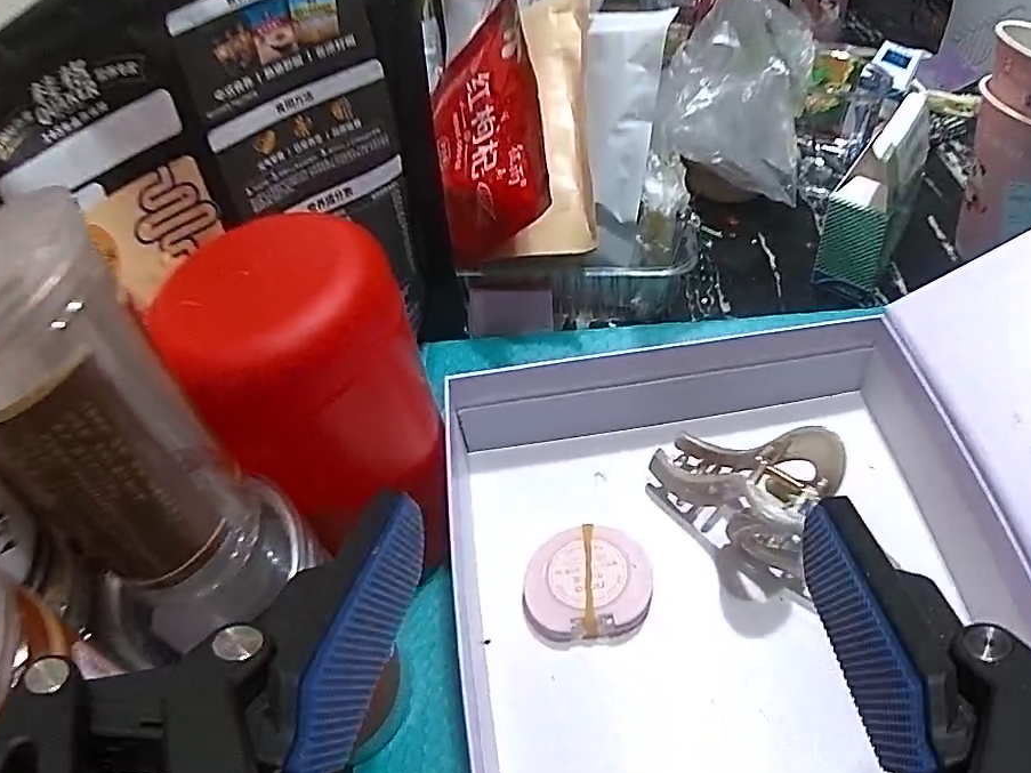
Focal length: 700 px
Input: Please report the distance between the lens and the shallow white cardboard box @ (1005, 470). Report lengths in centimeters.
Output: Its depth is about 25.7 cm.
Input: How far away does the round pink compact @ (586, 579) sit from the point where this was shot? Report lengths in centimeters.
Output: Its depth is about 28.2 cm.
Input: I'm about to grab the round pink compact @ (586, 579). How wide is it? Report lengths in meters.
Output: 0.054 m wide.
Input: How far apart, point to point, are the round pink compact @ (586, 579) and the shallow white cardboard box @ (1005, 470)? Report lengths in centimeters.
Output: approx 18.5 cm
